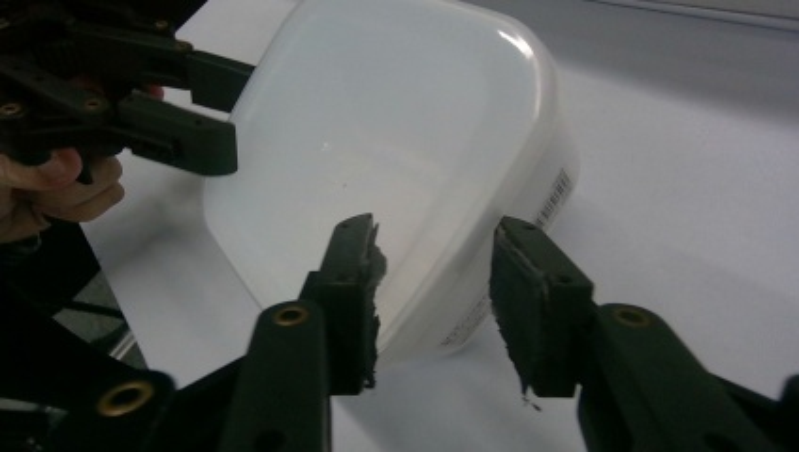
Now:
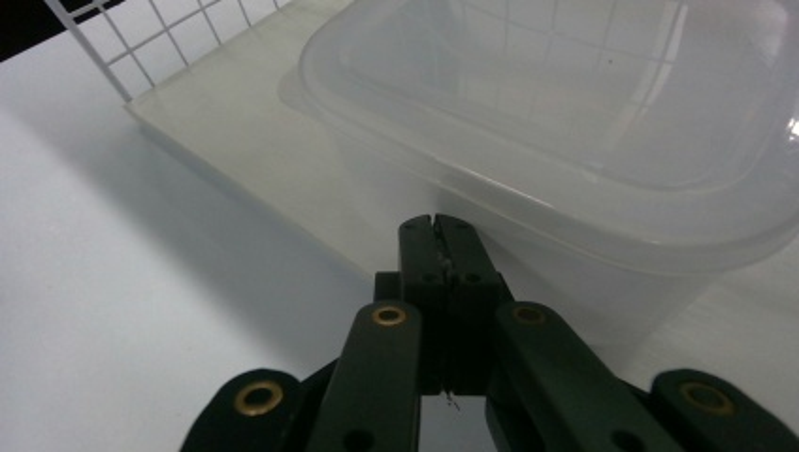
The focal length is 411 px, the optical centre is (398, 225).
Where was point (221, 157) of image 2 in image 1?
out of view
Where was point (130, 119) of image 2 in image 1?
out of view
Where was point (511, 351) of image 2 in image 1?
on the gripper
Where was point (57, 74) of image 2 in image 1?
out of view
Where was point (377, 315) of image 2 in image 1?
on the gripper
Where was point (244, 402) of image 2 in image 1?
on the gripper
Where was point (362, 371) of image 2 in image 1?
on the gripper
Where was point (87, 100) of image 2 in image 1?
out of view
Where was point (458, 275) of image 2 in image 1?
on the gripper
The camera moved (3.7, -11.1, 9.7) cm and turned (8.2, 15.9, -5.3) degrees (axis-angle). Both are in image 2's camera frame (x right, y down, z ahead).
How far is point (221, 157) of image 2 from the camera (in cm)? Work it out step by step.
Same point in image 1: out of view, so can't triangulate
Estimated depth ≈ 19.3 cm
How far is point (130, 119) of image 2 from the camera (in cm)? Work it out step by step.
Same point in image 1: out of view, so can't triangulate
Estimated depth ≈ 24.6 cm
